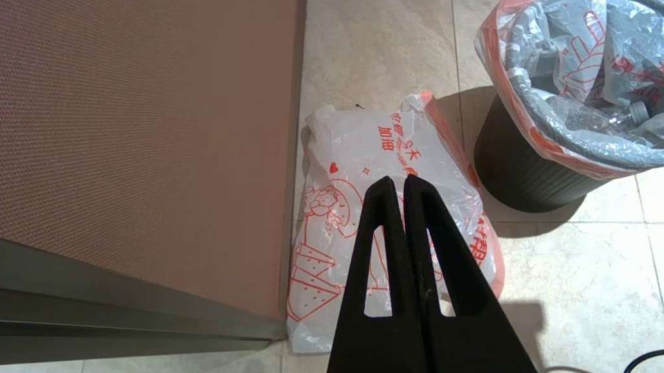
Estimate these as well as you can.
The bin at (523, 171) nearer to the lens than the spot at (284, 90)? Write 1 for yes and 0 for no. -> 1
